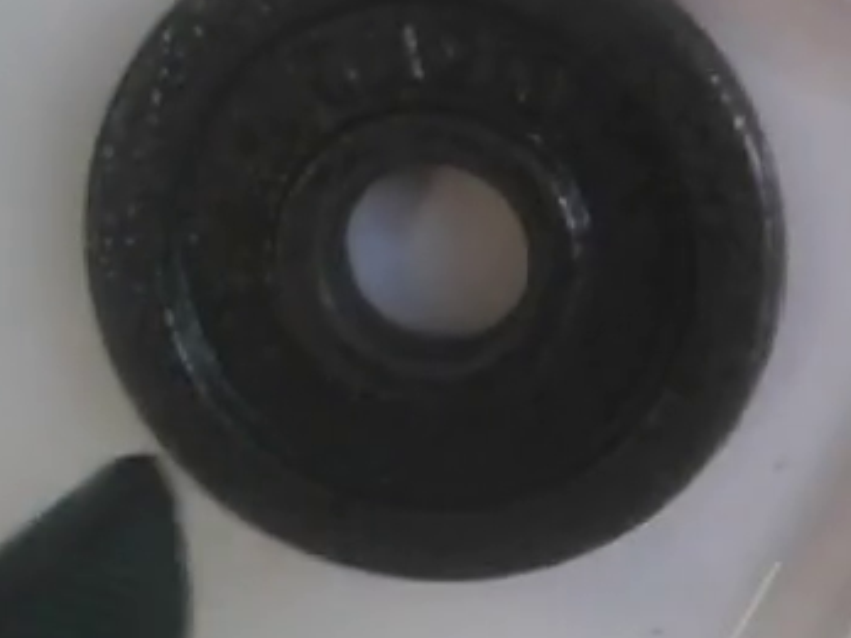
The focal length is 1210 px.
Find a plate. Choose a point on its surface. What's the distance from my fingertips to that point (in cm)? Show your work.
Where the fingertips would meet: at (538, 593), depth ≈ 12.0 cm
Plate: at (621, 106), depth ≈ 15.4 cm
Forward = object depth - fingertip depth = 15.4 - 12.0 = 3.4 cm
Right of the fingertips ≈ 1.0 cm
Down from the fingertips ≈ -5.3 cm
Distance = √(forward² + right² + down²) = √(3.4² + 1.0² + (-5.3)²) = 6.4 cm
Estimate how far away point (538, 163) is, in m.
0.156
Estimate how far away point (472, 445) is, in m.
0.161
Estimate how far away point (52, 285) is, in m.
0.168
